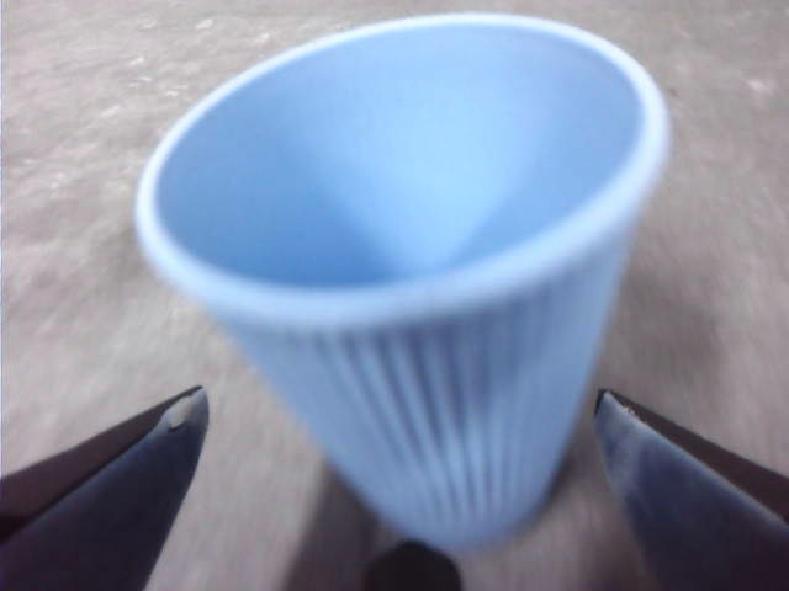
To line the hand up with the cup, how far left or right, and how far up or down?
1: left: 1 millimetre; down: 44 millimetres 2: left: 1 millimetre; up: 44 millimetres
2
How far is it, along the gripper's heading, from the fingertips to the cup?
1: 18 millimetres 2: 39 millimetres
1
